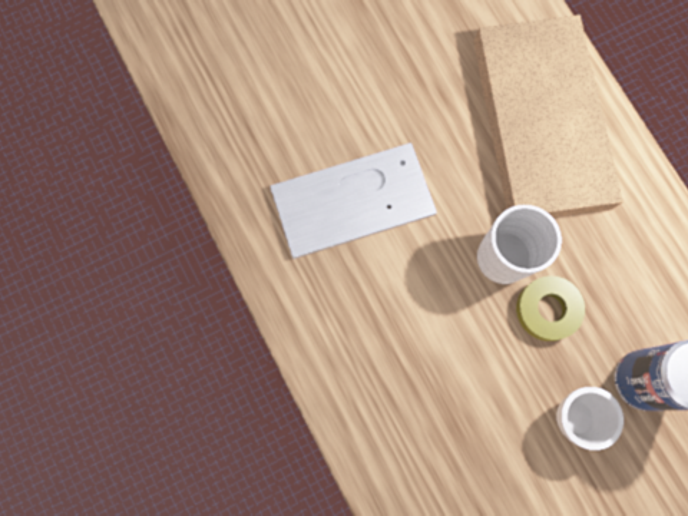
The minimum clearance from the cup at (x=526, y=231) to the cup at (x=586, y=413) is 5 in.
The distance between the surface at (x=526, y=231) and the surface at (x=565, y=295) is 3 in.
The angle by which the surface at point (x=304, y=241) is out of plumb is 90 degrees.
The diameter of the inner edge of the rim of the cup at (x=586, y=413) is 2 in.
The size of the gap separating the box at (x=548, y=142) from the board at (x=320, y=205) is 3 in.
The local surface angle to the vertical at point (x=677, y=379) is 89 degrees.
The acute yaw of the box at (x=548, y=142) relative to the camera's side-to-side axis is 82 degrees.
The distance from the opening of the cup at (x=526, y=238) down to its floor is 4 in.
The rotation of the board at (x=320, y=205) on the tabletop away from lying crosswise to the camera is 18 degrees.
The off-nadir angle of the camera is 12 degrees.
